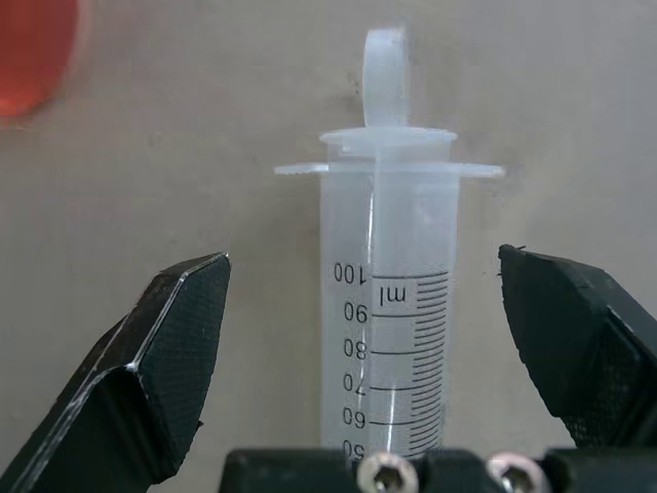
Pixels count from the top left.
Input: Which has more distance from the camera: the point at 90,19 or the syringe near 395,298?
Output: The point at 90,19.
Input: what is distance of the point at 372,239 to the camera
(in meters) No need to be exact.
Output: 0.11 meters.
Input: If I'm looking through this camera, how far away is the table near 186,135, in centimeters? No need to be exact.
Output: 14 centimeters.
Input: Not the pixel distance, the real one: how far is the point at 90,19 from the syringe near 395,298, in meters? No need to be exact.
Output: 0.14 meters.
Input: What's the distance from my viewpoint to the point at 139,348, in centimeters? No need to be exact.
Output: 6 centimeters.
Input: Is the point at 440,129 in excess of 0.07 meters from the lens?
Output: Yes.
